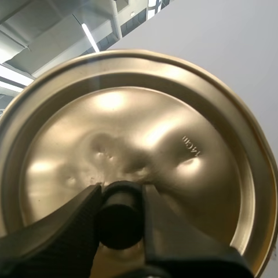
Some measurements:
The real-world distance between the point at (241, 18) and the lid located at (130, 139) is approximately 30 cm.
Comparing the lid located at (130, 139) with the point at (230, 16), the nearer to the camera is the lid located at (130, 139).
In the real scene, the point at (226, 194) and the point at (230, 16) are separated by 30 cm, point to point.
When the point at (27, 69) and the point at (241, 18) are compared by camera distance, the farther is the point at (27, 69).
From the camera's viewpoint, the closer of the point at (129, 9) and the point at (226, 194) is the point at (226, 194).
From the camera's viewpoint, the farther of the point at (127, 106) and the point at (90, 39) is the point at (90, 39).
